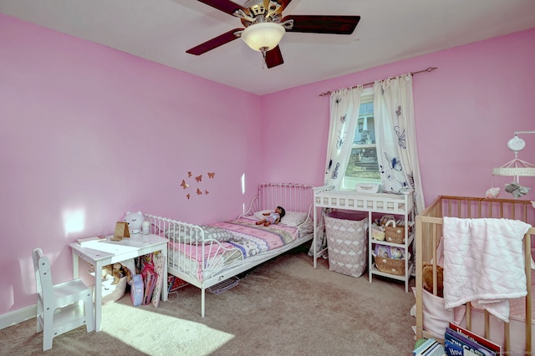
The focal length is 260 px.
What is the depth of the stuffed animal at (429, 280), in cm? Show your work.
Edge pixels: (431, 264), (431, 293)
Real span ~ 20.8 cm
Apparent span = 293 - 264 = 29 px
Depth = focal length * real span / apparent span = 260 * 20.8 / 29 = 186.5 cm
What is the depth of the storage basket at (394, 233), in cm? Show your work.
Edge pixels: (393, 220), (393, 243)
Real span ~ 25.2 cm
Apparent span = 243 - 220 = 23 px
Depth = focal length * real span / apparent span = 260 * 25.2 / 23 = 284.9 cm
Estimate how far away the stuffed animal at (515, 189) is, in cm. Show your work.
Edge pixels: (505, 184), (527, 194)
Real span ~ 16.7 cm
Apparent span = sqrt((527 - 505)**2 + (194 - 184)**2) = 24 px
Depth = focal length * real span / apparent span = 260 * 16.7 / 24 = 180.9 cm
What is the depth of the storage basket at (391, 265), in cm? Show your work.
Edge pixels: (374, 263), (404, 267)
Real span ~ 33.3 cm
Apparent span = sqrt((404 - 374)**2 + (267 - 263)**2) = 30 px
Depth = focal length * real span / apparent span = 260 * 33.3 / 30 = 288.6 cm
